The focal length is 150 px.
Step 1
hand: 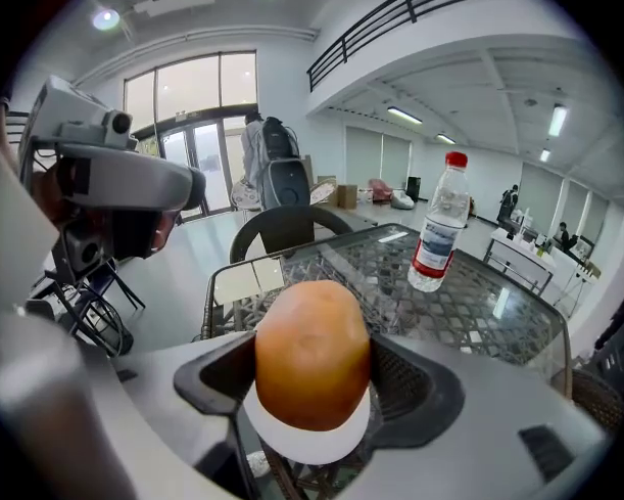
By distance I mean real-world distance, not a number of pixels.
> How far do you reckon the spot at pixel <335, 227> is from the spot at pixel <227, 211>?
3791mm
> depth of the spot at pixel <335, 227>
743mm
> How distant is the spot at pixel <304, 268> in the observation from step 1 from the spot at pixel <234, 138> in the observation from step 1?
4134mm
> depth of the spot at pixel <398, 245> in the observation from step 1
385mm
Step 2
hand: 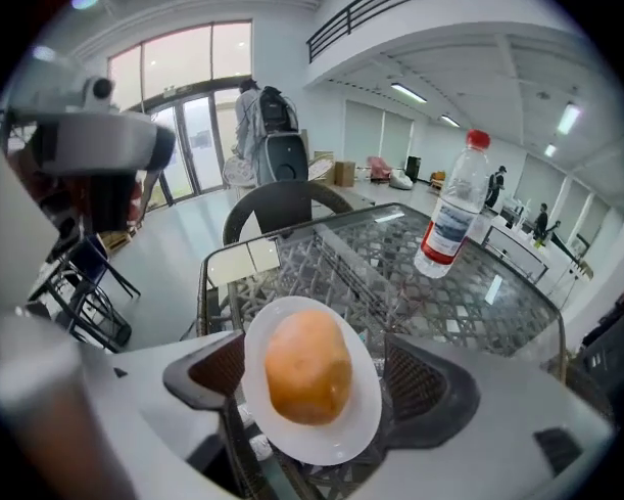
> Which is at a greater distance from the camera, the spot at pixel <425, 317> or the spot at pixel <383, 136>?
the spot at pixel <383, 136>
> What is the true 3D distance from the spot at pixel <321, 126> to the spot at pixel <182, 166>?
3433mm
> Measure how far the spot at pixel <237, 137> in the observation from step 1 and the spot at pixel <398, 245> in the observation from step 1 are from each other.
4176mm
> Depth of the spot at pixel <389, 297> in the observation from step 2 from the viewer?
214mm
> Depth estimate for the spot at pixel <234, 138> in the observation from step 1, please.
2945mm
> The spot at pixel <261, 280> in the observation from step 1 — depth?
297mm
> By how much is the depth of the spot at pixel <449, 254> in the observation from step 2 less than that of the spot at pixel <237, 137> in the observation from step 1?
2778mm
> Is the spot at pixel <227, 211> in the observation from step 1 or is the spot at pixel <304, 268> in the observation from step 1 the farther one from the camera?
the spot at pixel <227, 211> in the observation from step 1
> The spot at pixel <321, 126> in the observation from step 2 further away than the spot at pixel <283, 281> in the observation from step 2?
yes
